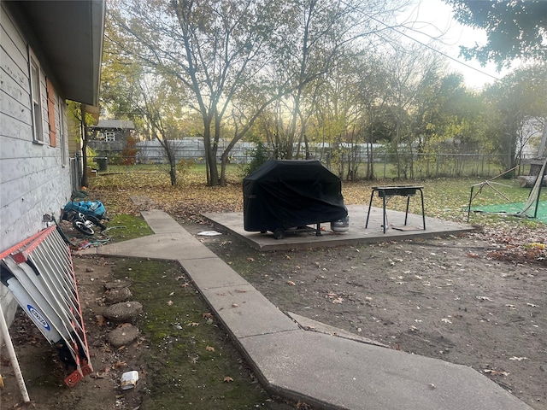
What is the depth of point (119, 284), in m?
5.01
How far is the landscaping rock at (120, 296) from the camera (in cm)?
445.7
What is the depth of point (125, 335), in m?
3.55
